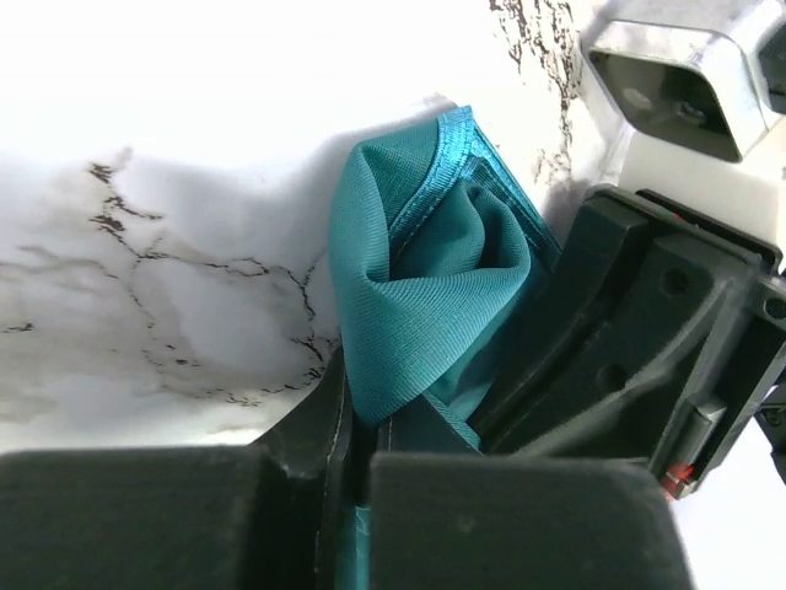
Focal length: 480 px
[request] Could you estimate how far the teal napkin @ [440, 248] is from the fingertips of the gripper, in metres?
[reply] Something like 0.044 m.
